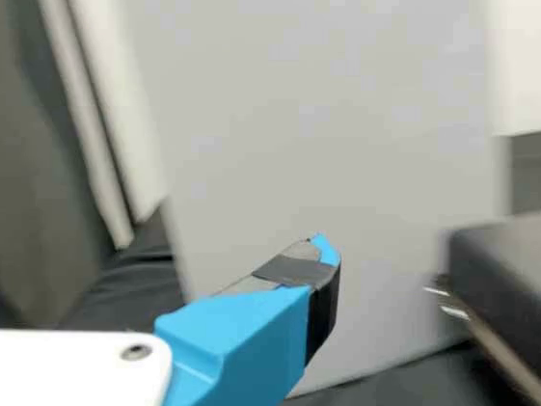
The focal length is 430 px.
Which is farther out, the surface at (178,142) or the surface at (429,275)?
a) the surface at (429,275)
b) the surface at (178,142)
a)
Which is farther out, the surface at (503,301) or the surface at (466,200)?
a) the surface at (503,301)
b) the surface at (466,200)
b)
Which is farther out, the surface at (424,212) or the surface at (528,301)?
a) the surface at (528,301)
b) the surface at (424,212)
b)
